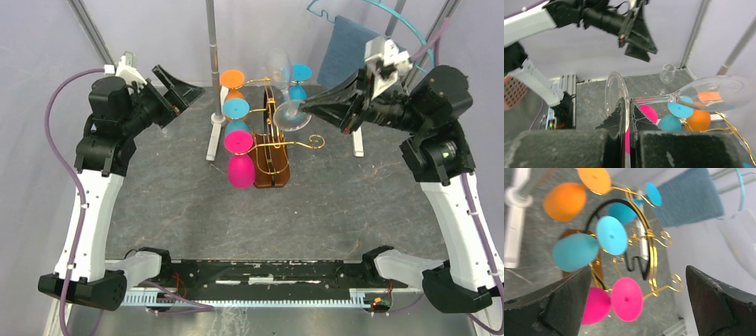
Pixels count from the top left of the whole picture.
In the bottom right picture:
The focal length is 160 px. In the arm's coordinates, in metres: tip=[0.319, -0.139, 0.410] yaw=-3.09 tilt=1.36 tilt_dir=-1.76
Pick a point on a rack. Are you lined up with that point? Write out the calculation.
Rack: at (648, 250)
Going straight down, the gripper lands at: (517, 293)
Offset right in the image ~ 0.164 m
Offset up in the image ~ 0.088 m
Image right, in the arm's axes = (cos(yaw), sin(yaw)) = (cos(-3.09), sin(-3.09)) = (-0.999, -0.052)
Image up, in the arm's axes = (-sin(yaw), cos(yaw)) = (0.052, -0.999)
Move = offset right * image right + offset up * image up = 0.164 * (-0.999, -0.052) + 0.088 * (0.052, -0.999) = (-0.159, -0.096) m
Target = tip + move = (0.319, -0.139) + (-0.159, -0.096) = (0.160, -0.235) m
Distance to move = sqrt((-0.159)**2 + (-0.096)**2) = 0.186 m
Lined up (within 0.02 m)? 0.186 >= 0.02, so no
